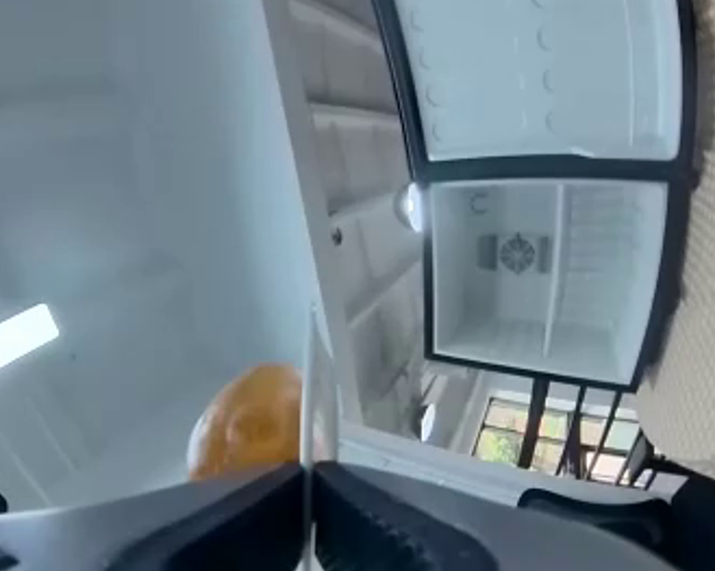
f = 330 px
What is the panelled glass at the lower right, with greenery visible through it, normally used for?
Letting in daylight
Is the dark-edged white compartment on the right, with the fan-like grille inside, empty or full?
The compartment looks empty.
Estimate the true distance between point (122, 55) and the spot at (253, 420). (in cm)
The distance from point (122, 55) to the spot at (253, 420) is 326.0 cm.
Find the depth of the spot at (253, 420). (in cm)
From where the picture was taken, the spot at (253, 420) is about 12.8 cm away.
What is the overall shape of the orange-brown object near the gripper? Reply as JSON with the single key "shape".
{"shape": "round"}
